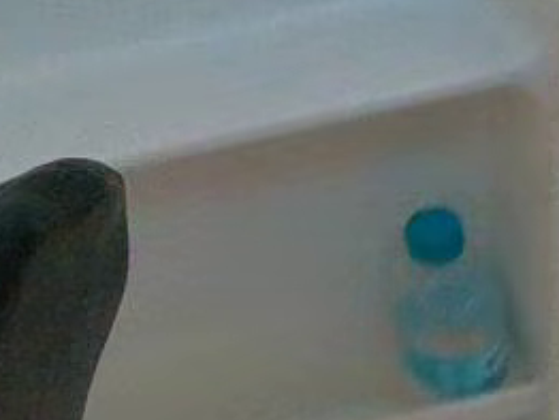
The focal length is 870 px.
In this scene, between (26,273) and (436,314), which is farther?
(436,314)

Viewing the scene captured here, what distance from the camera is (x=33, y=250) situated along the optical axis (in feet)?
0.257

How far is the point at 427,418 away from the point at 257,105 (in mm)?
230

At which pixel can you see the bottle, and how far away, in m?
(451,312), 0.467 m

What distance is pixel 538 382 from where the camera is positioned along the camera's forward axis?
478 millimetres

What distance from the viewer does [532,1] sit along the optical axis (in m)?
0.342

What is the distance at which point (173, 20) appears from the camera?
14.80 inches

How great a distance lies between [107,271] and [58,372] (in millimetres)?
17

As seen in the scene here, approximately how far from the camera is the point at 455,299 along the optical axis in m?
0.465

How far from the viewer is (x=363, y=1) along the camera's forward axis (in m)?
0.376

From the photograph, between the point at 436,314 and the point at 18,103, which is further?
the point at 436,314

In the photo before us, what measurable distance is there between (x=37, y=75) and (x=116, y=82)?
0.117 ft

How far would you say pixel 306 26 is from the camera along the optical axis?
0.378 metres

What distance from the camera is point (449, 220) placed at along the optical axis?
435 mm

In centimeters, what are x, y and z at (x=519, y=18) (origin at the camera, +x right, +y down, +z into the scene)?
(10.0, -8.0, 35.2)

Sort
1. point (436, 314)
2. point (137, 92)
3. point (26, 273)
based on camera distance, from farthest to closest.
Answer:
point (436, 314), point (137, 92), point (26, 273)

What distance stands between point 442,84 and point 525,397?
21.9cm

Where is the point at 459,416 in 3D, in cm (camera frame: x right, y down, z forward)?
(10.3, 11.7, 49.5)
